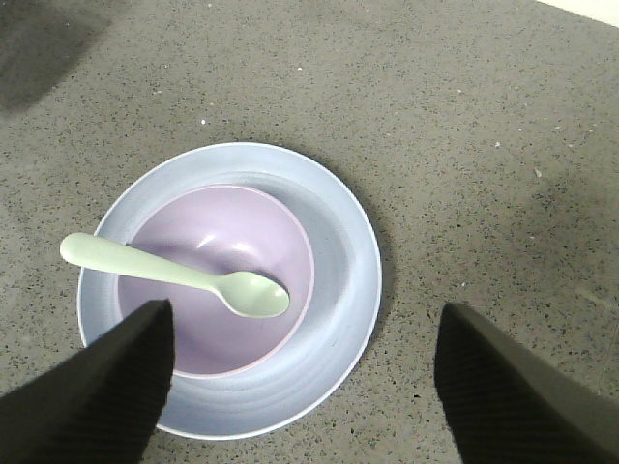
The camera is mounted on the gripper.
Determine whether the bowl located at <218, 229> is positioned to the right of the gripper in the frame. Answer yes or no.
No
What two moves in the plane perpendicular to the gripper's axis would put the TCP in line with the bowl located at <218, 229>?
Left: 6.9 cm / down: 7.3 cm
